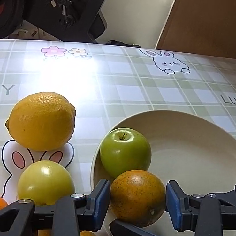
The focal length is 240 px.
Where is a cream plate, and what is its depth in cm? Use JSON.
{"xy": [208, 156], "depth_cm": 27.0}
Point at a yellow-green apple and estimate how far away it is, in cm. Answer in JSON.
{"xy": [46, 183], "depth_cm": 15.6}
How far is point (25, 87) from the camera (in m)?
0.270
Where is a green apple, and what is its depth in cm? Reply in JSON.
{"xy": [125, 151], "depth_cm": 19.3}
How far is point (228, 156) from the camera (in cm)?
26.8
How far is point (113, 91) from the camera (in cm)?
31.1
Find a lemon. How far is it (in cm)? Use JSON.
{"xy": [42, 121], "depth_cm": 18.7}
